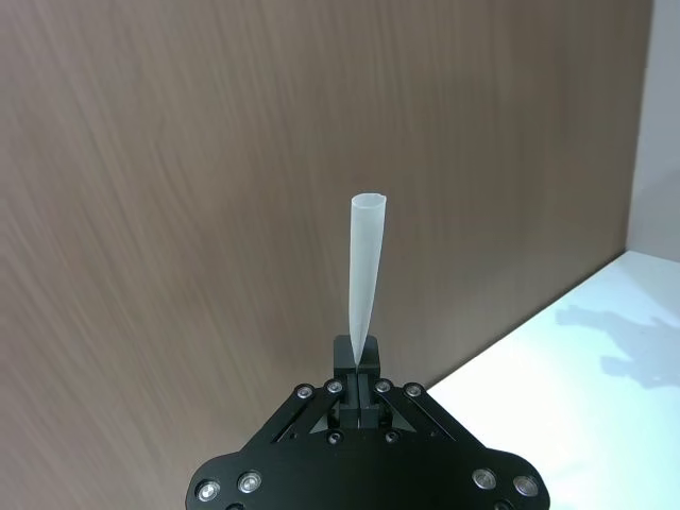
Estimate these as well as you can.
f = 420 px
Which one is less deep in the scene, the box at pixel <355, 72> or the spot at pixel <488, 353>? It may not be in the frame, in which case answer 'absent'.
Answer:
absent
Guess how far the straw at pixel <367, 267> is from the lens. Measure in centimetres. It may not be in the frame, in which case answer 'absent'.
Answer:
15.4
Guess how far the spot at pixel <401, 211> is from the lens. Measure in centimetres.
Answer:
43.0
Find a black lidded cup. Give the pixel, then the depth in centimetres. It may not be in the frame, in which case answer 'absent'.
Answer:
absent
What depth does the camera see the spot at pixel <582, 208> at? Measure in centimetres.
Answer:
61.4
